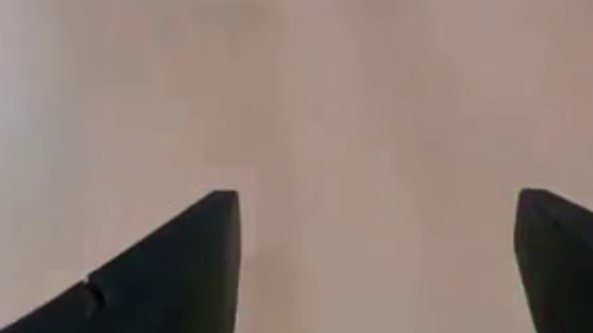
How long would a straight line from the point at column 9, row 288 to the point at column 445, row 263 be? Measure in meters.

0.172 m

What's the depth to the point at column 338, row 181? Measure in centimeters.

26.7 cm

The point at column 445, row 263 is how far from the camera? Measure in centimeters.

23.7 cm

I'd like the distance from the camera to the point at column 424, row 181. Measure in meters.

0.255 m

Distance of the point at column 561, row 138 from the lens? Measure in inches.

9.7 in

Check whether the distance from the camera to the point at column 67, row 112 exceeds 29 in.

No

